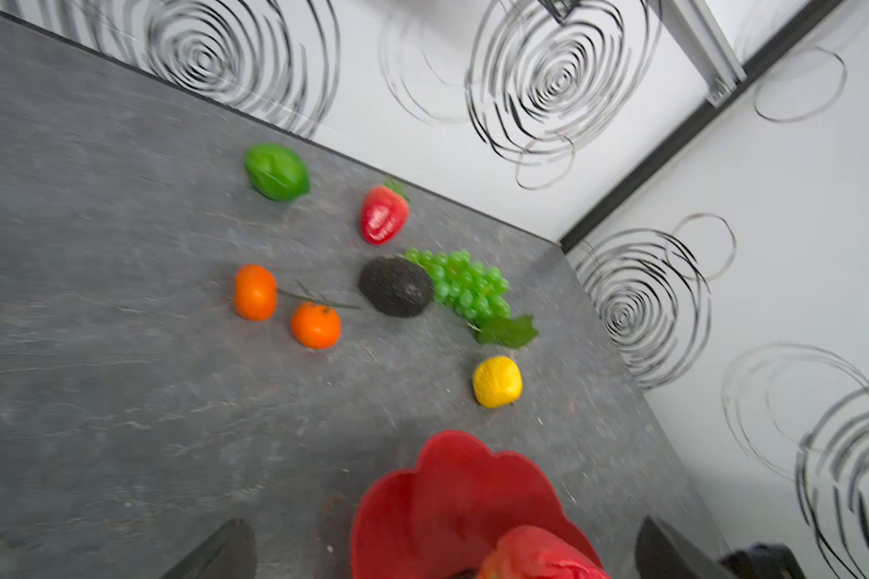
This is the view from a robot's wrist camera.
> how much further forward from the fingertips to the lemon at 498,383
Roughly is fine.
29 cm
> How far would the fingers have to move in a straight line to touch the dark fruit at 397,288? Roughly is fine.
34 cm
> Please report the left/right offset of the lemon at 498,383 from the gripper. Roughly is fine.
Right by 6 cm
